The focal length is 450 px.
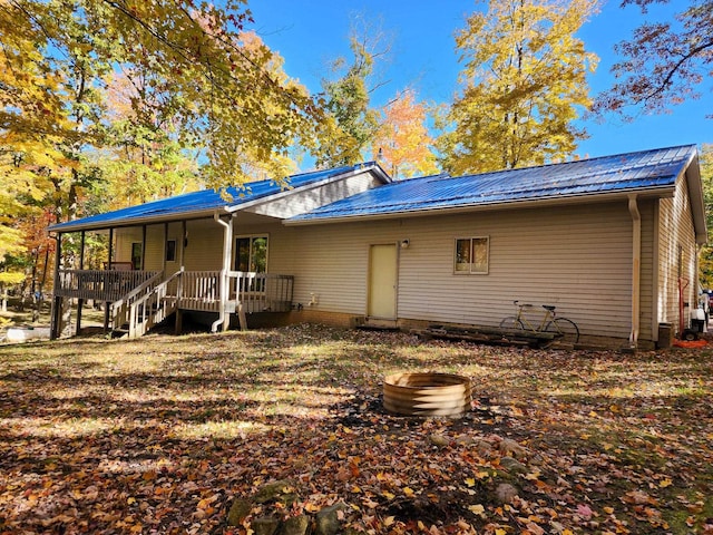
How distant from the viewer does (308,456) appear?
377 cm

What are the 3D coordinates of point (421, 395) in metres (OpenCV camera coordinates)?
(0.66, 1.29, 4.53)

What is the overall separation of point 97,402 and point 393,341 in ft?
19.3

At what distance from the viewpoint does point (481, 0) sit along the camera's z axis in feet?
61.0

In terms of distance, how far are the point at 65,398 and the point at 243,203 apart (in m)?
6.95

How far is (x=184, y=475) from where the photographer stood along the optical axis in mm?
3598

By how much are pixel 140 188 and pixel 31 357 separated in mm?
13737

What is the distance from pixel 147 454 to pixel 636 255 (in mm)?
8227

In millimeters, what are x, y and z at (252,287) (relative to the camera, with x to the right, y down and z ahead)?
(-3338, 625, 14328)

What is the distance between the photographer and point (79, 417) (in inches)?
195

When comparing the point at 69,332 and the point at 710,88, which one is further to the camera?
the point at 69,332

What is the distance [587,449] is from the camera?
147 inches

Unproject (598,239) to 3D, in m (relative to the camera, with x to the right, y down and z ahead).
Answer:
(4.74, -0.56, 8.75)

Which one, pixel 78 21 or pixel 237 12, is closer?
pixel 237 12

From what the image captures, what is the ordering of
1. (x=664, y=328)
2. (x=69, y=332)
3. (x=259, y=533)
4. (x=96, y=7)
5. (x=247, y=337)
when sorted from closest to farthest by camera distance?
(x=259, y=533) < (x=96, y=7) < (x=664, y=328) < (x=247, y=337) < (x=69, y=332)

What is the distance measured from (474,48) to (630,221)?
13.6m

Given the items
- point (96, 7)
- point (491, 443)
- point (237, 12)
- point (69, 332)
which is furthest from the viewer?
point (69, 332)

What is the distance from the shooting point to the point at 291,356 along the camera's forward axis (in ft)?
26.6

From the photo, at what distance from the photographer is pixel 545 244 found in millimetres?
9422

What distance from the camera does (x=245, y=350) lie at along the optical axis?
29.0 feet

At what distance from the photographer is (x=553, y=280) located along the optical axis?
9.30m

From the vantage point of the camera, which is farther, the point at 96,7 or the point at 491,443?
the point at 96,7

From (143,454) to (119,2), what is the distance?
4.74 m
